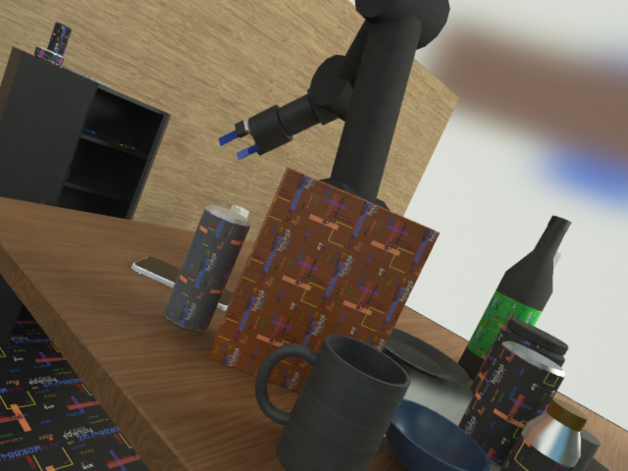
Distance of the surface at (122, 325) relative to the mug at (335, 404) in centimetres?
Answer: 23.2 centimetres
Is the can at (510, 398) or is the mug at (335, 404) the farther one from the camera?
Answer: the can
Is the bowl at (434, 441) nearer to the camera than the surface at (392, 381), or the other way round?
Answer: the surface at (392, 381)
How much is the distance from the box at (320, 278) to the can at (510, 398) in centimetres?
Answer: 24.4 centimetres
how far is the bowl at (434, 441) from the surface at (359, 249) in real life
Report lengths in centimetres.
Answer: 20.6 centimetres
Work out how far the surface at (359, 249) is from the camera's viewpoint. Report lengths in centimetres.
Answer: 43.7 centimetres
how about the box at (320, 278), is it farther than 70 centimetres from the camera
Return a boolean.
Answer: false
